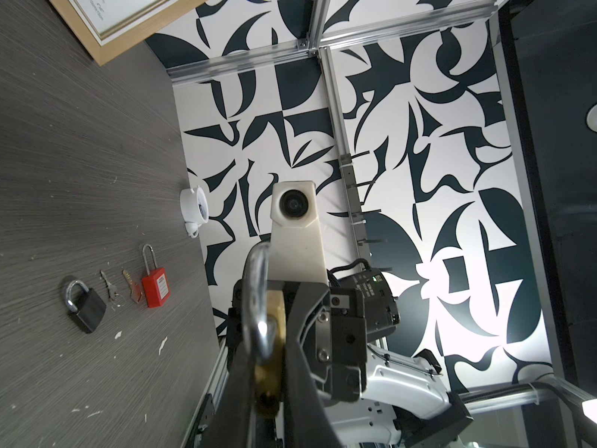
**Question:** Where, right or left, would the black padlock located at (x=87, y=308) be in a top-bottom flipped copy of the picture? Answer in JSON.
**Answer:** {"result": "left"}

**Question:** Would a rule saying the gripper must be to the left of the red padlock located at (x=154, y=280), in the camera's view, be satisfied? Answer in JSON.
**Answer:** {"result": "no"}

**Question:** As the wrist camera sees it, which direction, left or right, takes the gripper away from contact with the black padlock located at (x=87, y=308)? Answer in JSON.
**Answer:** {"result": "right"}

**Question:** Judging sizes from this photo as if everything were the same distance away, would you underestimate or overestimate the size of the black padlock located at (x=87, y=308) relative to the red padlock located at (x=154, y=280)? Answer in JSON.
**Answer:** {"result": "overestimate"}

